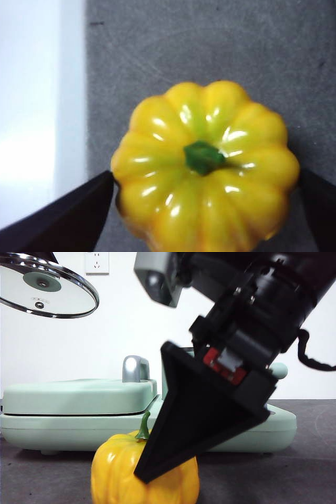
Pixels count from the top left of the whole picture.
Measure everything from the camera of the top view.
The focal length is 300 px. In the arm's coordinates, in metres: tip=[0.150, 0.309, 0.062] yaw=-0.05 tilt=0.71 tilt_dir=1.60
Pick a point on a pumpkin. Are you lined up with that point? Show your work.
Pumpkin: at (205, 169)
Spot straight below the gripper: (208, 180)
Offset right in the picture ≈ 0.000 m
Offset up in the picture ≈ 0.001 m
Picture right, in the arm's axes = (cos(yaw), sin(yaw)) = (cos(-0.05), sin(-0.05)) = (0.999, -0.050)
Picture up, in the arm's axes = (-sin(yaw), cos(yaw)) = (0.050, 0.999)
Move = offset right × picture right + offset up × picture up = 0.000 × (0.999, -0.050) + 0.001 × (0.050, 0.999) = (0.000, 0.001) m
Goal = tip + move = (0.150, 0.309) + (0.000, 0.001) = (0.150, 0.310) m
Distance to move = √(0.000² + 0.001²) = 0.001 m
Lined up (within 0.02 m)? 0.001 < 0.02, so yes
